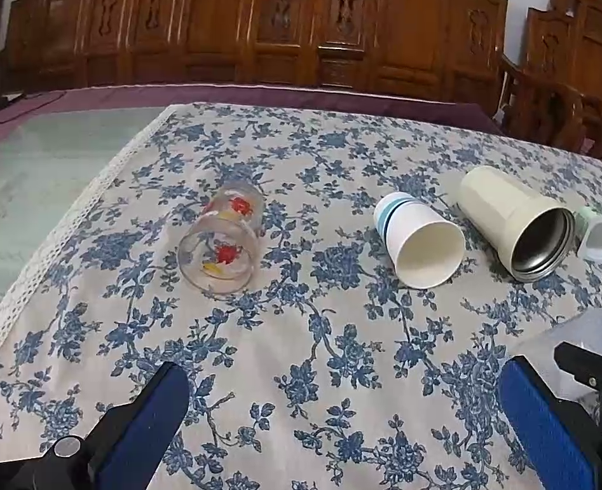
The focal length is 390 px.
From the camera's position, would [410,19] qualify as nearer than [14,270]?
No

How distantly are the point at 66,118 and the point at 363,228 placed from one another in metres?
0.695

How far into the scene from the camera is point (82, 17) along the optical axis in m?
1.217

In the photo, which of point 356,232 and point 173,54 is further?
point 173,54

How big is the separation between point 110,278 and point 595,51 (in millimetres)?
1773

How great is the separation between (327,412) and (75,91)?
5.052ft

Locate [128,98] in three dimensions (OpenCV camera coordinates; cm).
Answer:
(-58.7, -48.2, 115.2)

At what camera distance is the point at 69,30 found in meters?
1.241

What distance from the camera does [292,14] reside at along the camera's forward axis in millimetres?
1206

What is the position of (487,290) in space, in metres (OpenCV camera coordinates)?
(0.182, 0.045, 0.352)

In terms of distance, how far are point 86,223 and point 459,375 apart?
16.29 inches

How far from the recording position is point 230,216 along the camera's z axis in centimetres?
32.1

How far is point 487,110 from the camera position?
1.259 meters

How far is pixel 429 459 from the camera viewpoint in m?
0.219

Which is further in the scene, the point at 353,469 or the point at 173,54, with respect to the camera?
the point at 173,54

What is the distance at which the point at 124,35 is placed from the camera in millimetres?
1251

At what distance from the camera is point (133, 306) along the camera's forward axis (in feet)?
1.026

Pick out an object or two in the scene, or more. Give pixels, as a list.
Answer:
- glass tumbler (220, 245)
